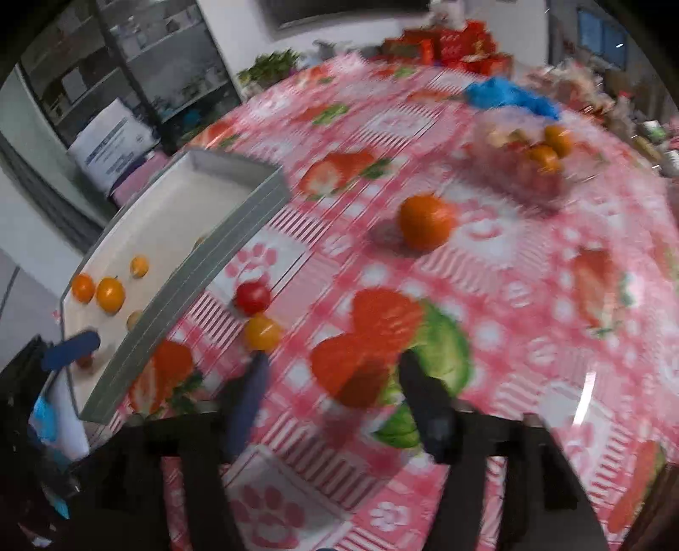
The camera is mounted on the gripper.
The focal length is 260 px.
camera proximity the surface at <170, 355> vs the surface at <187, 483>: The surface at <187, 483>
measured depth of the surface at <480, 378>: 12 cm
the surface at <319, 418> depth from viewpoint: 13 cm
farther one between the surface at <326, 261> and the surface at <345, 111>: The surface at <345, 111>
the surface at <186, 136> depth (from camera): 109 cm
